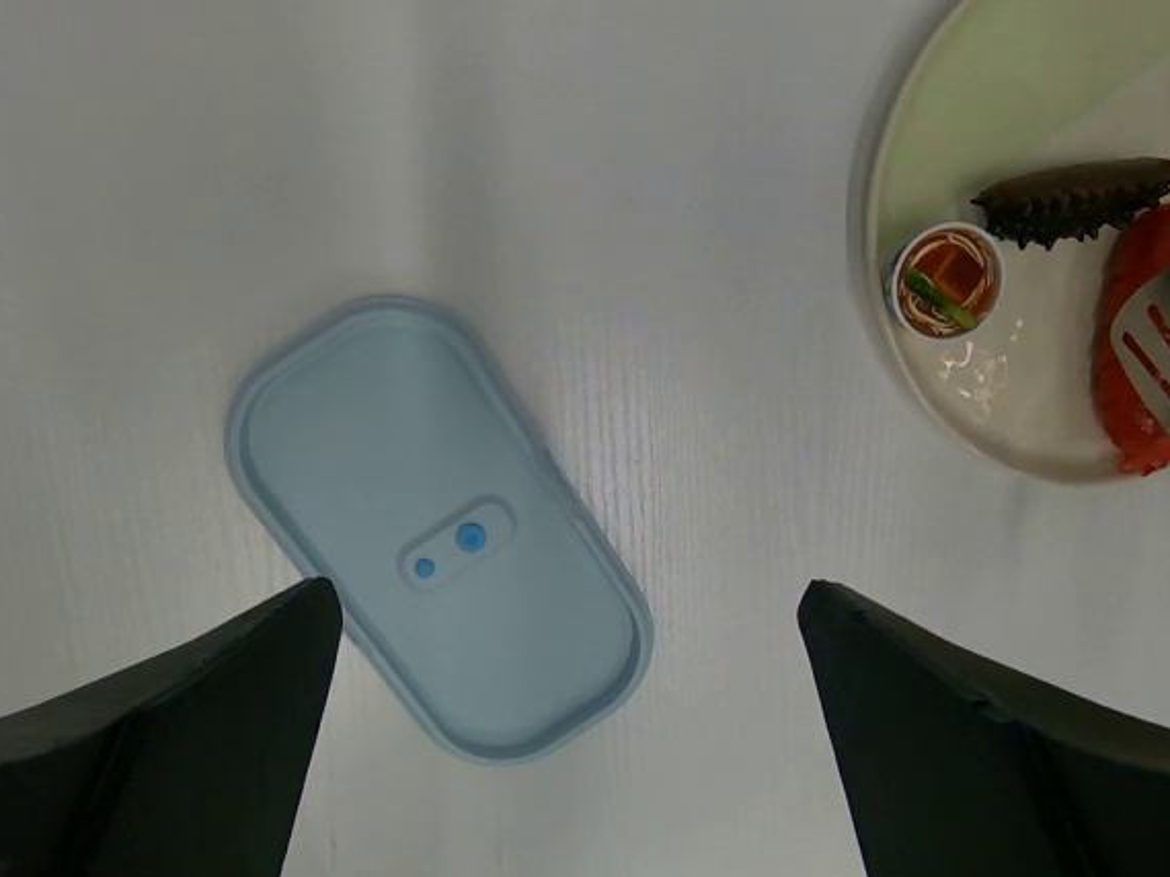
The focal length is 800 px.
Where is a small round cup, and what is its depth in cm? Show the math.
Pixel: (978, 235)
Edges: (903, 326), (993, 236)
Span in pixels = √((993 - 903)² + (326 - 236)²) = 127 px
Real span ≈ 4.4 cm
Distance from the camera = focal length × real span / span in pixels = 800 × 4.4 / 127 = 27.7 cm
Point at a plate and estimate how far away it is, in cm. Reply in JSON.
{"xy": [1023, 87], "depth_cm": 29.6}
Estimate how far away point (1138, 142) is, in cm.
30.7
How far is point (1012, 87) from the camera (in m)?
0.30
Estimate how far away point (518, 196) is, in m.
0.28
